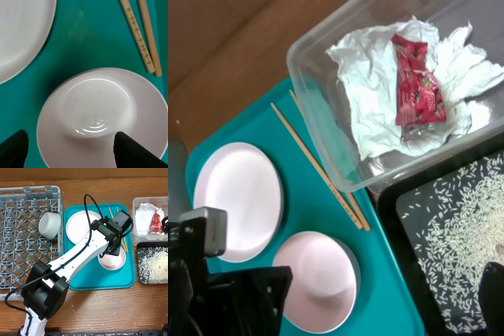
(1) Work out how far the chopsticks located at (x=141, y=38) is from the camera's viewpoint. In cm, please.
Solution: Estimated at 15.7 centimetres.
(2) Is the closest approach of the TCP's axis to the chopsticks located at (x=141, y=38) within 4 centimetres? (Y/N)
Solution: N
